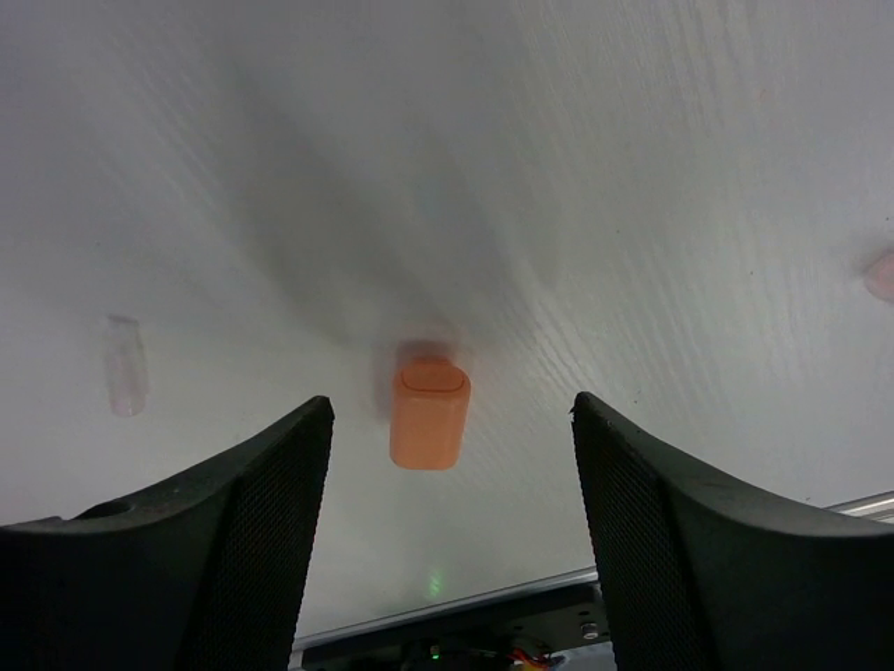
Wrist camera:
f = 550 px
Operator: To place a caption next to the pale pink pen cap located at (125, 368) outside the gap between the pale pink pen cap located at (125, 368) and the gripper, should it sit to the right or left of the pale pink pen cap located at (125, 368)?
Robot: left
Operator: From the camera's point of view, which way should the gripper move to reach the pale pink pen cap located at (125, 368), right or left?
Robot: left
